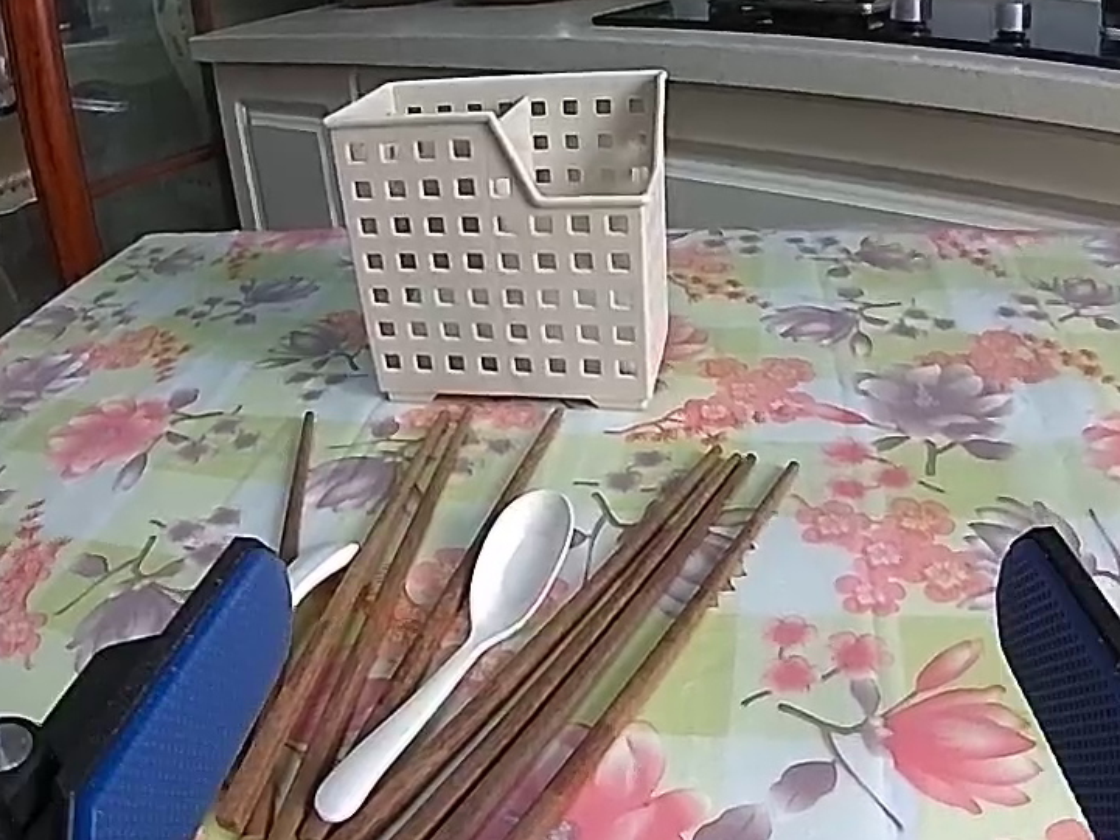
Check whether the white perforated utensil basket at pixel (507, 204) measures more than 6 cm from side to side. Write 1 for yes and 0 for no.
1
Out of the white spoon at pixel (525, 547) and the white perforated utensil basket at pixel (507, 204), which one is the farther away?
The white perforated utensil basket
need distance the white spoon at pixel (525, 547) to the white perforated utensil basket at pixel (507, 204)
15.4 cm
